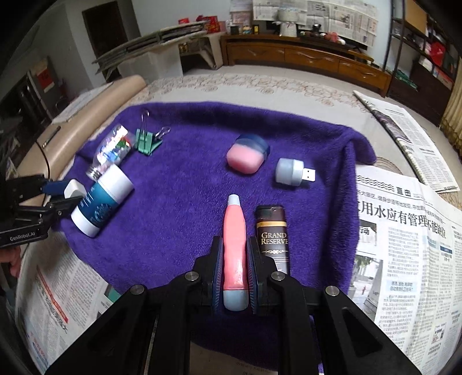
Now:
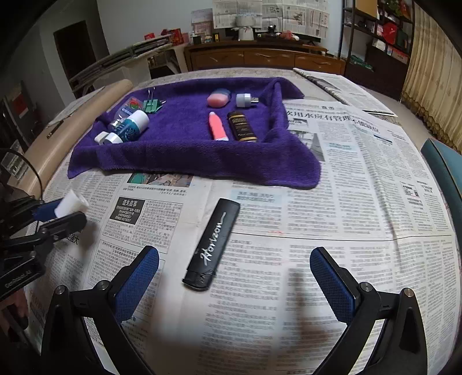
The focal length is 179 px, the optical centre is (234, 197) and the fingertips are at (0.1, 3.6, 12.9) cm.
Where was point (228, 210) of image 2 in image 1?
out of view
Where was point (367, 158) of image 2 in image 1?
[421, 306]
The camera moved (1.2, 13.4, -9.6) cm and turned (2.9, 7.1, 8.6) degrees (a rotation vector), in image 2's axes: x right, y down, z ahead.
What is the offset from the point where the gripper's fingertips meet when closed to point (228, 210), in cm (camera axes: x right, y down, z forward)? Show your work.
Same point in image 1: out of view, so can't triangulate
Depth ~ 15.0 cm
Right of the camera = (x - centre x) * depth / focal length = (228 - 234) * 15.0 / 179 = -0.5 cm
Down from the camera = (y - centre y) * depth / focal length = (210 - 197) * 15.0 / 179 = 1.1 cm
Offset = (right, down, depth) - fingertips = (-0.5, 1.1, 15.0) - (0.1, 3.6, 12.9) = (-0.6, -2.5, 2.1) cm
Between the fingers? no
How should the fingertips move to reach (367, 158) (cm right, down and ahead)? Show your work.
Same point in image 1: (421, 306)
Lens distortion: too large to triangulate
Depth ~ 18.7 cm
Right of the camera ~ 17.9 cm
Down from the camera ~ -5.2 cm
Offset = (right, down, depth) - fingertips = (17.9, -5.2, 18.7) - (0.1, 3.6, 12.9) = (17.8, -8.8, 5.8) cm
Between the fingers? no
